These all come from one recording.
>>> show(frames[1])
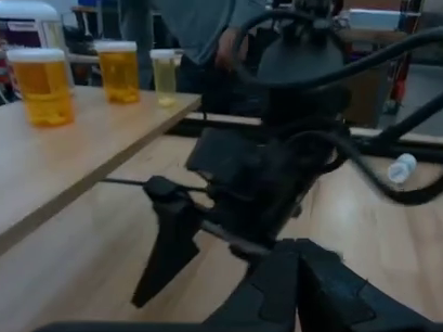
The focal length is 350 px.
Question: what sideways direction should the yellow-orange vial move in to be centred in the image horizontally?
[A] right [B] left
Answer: A

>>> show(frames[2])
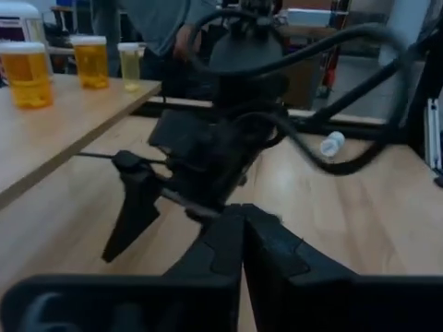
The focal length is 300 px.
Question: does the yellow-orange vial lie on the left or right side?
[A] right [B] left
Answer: B

